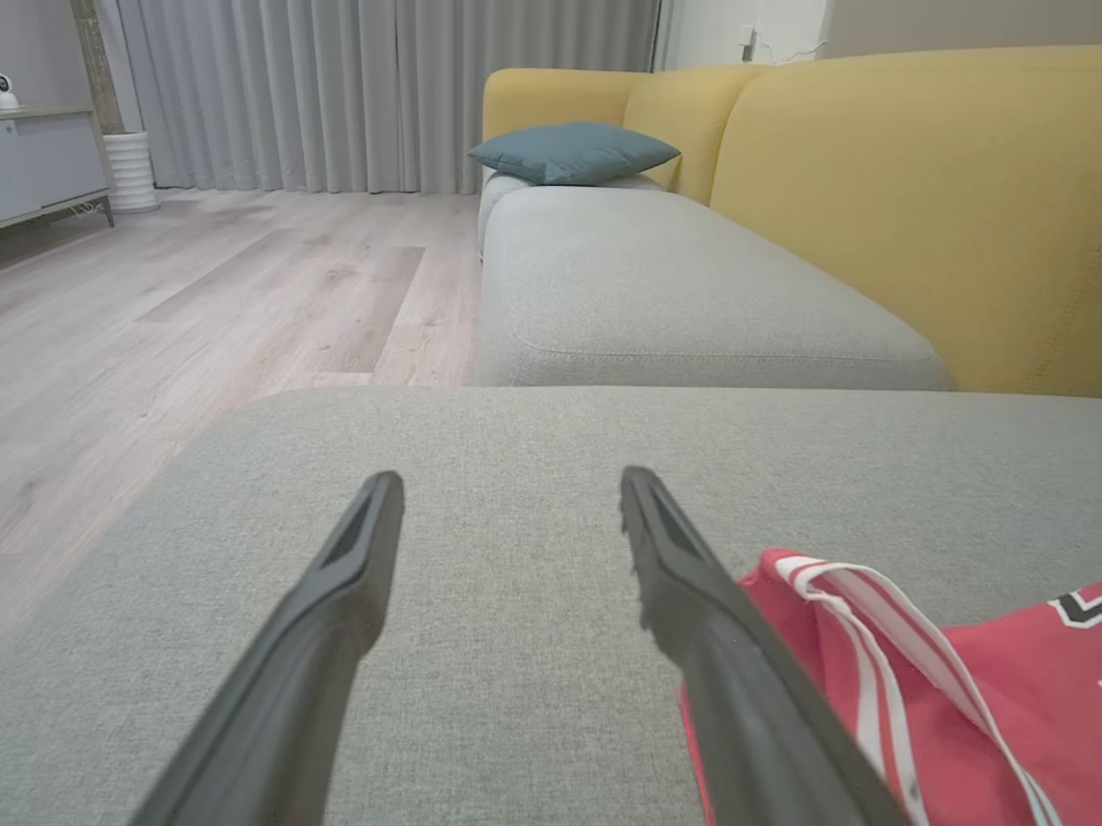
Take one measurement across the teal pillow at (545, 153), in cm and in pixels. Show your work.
True size ≈ 64.9 cm
Edges: (468, 153), (678, 153)
Size in pixels = 678 − 468 = 210 px
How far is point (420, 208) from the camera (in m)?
3.075
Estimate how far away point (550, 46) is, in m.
3.151
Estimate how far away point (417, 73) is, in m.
3.200
